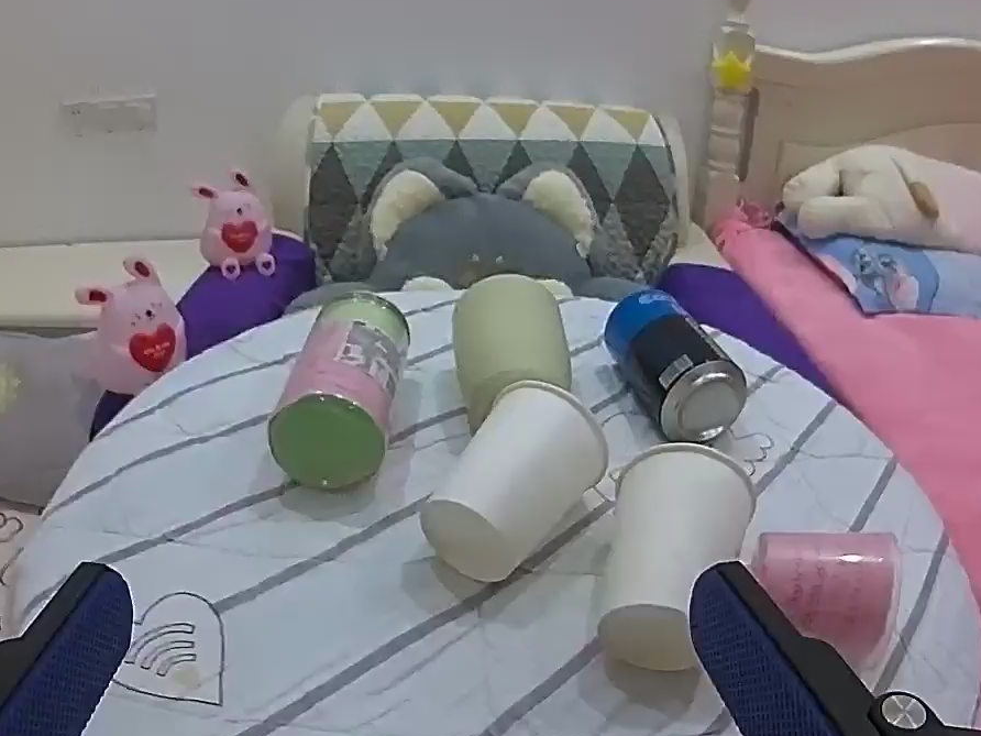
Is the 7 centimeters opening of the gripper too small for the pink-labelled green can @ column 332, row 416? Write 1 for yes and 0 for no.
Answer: 0
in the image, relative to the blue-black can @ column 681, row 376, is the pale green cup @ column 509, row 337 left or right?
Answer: Left
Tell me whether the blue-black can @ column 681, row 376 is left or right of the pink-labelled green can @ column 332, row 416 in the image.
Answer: Right
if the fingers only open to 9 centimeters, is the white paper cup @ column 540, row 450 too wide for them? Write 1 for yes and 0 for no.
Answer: 0
